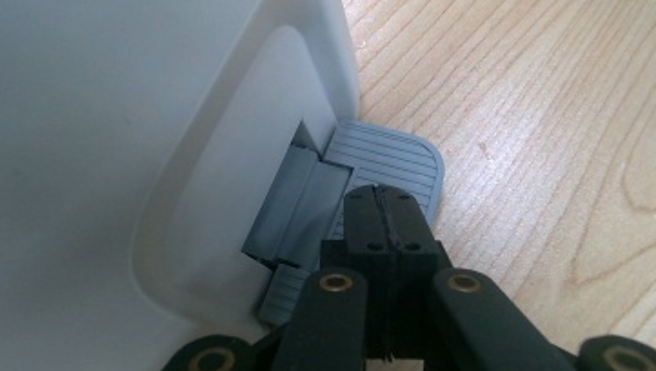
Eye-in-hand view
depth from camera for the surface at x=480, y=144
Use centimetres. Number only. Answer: 12.9
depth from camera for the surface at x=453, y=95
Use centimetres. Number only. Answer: 13.9
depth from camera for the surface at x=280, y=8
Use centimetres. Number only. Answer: 7.8
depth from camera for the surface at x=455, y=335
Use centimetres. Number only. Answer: 5.9
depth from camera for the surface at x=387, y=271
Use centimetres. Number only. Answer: 7.6
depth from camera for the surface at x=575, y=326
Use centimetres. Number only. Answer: 10.0
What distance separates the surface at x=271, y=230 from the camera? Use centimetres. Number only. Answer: 10.7
